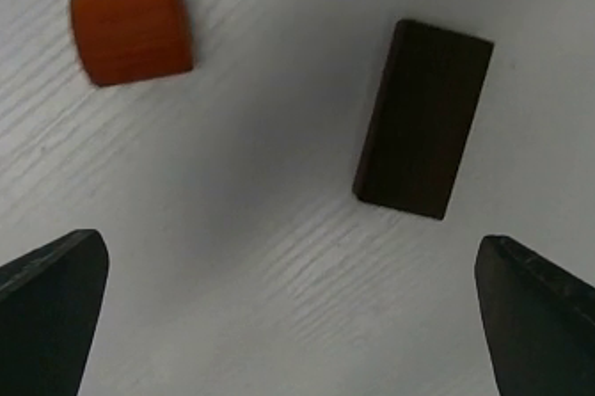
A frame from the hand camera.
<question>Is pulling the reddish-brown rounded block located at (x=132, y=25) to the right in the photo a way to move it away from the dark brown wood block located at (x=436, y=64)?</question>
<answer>no</answer>
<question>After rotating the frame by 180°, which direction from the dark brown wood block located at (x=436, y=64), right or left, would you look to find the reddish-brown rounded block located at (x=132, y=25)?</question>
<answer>right</answer>
